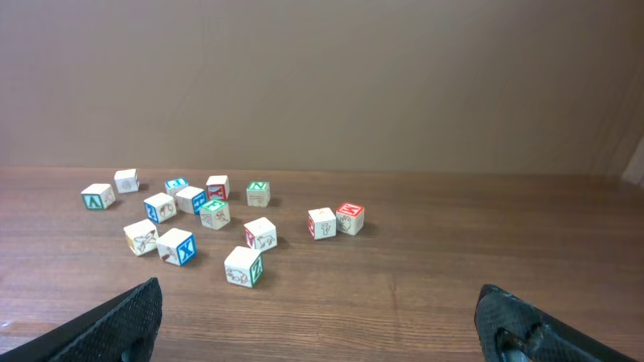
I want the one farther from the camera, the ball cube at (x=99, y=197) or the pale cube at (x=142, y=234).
the ball cube
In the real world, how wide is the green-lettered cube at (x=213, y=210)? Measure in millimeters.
40 mm
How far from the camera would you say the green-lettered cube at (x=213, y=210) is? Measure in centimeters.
44.2 cm
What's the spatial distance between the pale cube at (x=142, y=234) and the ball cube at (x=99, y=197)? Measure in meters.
0.162 m
